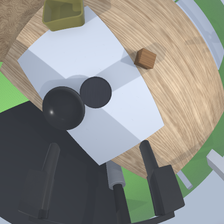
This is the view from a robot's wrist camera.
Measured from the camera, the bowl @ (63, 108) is 34 cm away.
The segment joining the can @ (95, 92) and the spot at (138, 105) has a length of 19 cm.
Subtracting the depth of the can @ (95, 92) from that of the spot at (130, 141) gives 18 cm.
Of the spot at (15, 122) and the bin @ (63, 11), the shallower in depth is the bin @ (63, 11).
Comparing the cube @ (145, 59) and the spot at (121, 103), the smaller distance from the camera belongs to the cube @ (145, 59).
